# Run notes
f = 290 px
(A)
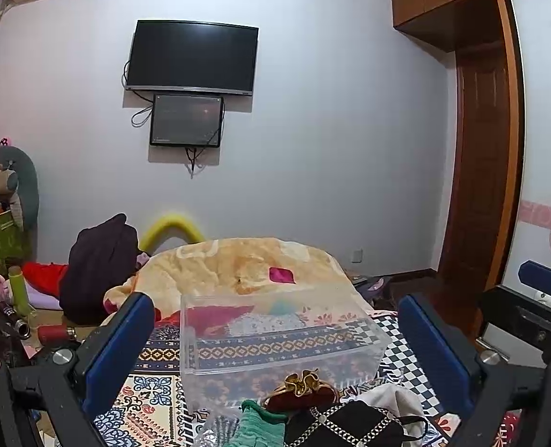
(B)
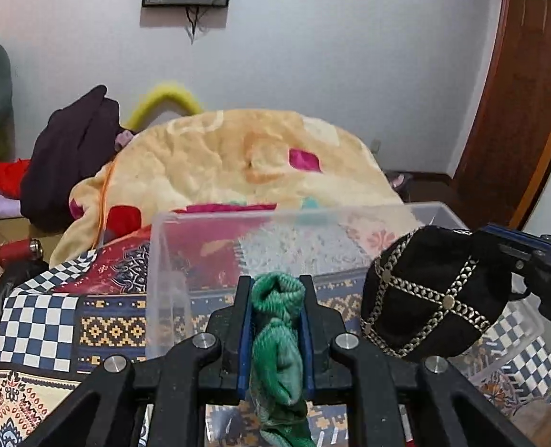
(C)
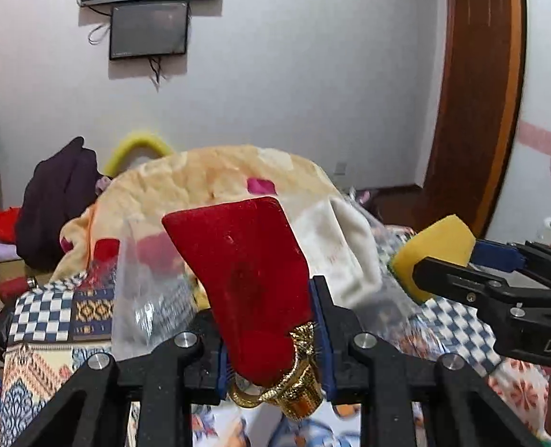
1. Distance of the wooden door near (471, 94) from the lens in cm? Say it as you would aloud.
One hundred sixty-three centimetres
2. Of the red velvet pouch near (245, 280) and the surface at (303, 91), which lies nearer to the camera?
The red velvet pouch near (245, 280)
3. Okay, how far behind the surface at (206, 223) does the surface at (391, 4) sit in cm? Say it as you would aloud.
One hundred forty centimetres
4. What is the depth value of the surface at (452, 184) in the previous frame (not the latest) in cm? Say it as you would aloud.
Two hundred fourteen centimetres
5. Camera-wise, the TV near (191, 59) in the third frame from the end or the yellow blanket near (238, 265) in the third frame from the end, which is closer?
The yellow blanket
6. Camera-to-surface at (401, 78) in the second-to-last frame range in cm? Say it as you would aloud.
One hundred fifty-five centimetres
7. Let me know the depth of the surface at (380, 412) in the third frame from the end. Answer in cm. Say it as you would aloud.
Twenty-three centimetres
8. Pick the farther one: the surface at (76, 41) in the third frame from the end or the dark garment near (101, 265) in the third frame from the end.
The surface at (76, 41) in the third frame from the end
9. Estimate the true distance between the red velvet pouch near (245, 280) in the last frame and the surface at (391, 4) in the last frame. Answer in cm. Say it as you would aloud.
Two hundred twenty-three centimetres
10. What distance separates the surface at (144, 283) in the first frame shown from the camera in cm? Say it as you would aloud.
Eighty-two centimetres
